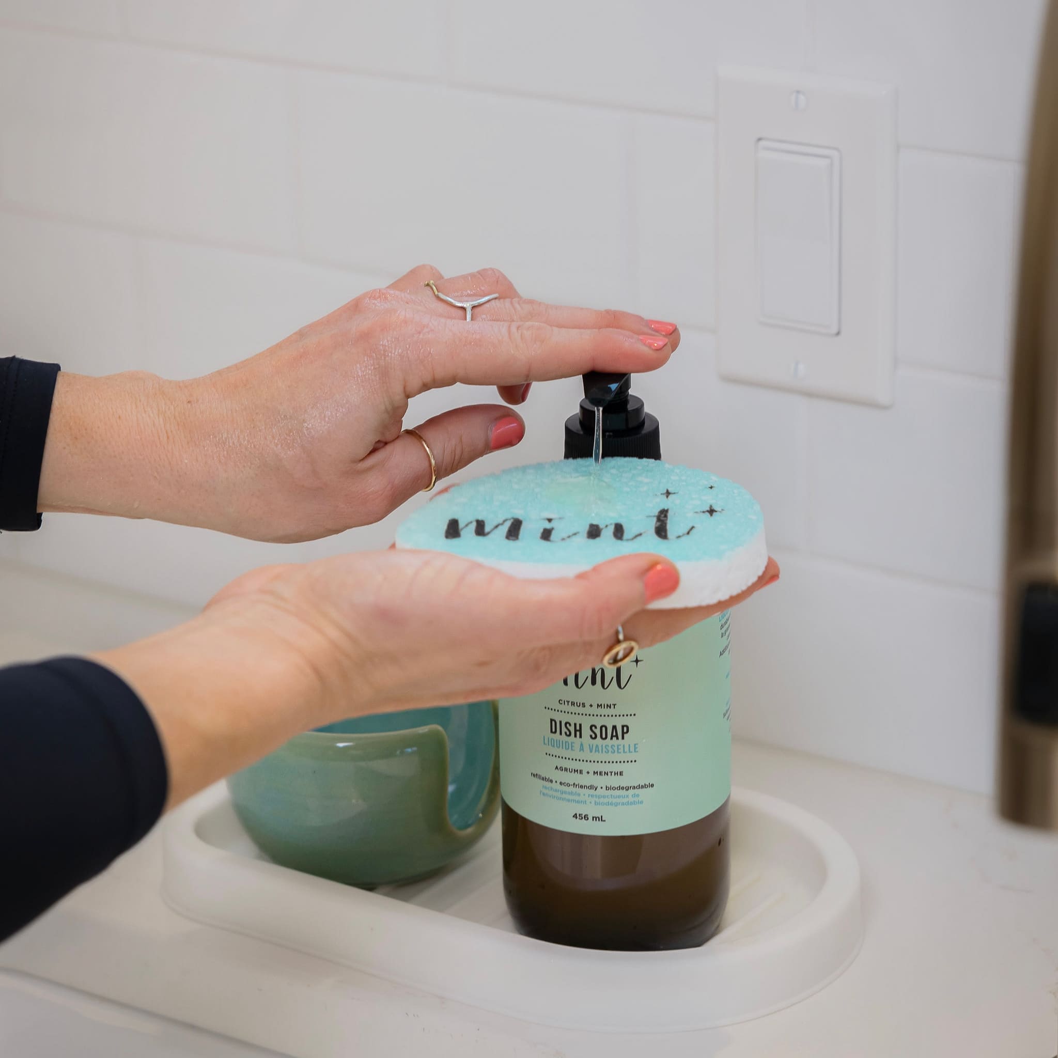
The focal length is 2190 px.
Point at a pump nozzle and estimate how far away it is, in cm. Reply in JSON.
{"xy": [615, 420], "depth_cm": 72.2}
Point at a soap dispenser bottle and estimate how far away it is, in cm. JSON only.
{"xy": [669, 719], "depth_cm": 69.0}
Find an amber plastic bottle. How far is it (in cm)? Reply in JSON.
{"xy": [619, 866], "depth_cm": 70.5}
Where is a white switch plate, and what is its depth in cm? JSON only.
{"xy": [821, 277], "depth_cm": 77.3}
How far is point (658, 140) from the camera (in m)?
0.80
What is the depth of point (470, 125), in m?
0.84
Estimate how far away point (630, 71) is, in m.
0.80
